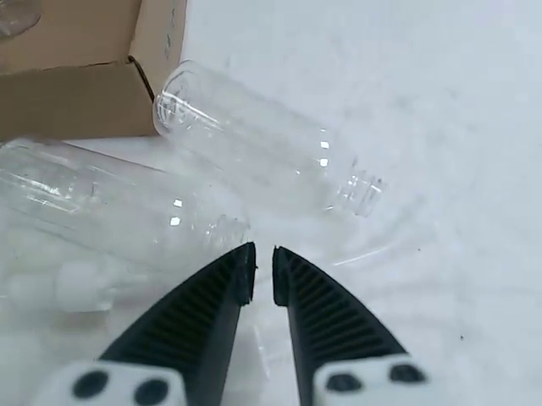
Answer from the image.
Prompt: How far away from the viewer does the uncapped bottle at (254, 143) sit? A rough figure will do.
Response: 8 in

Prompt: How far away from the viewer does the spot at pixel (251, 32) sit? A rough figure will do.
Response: 9 in

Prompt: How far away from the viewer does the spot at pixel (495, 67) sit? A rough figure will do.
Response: 9 in

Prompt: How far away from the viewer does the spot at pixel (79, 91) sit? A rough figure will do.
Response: 7 in

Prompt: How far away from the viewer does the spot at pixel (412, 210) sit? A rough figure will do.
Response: 7 in

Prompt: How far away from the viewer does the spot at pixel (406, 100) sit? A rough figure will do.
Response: 9 in

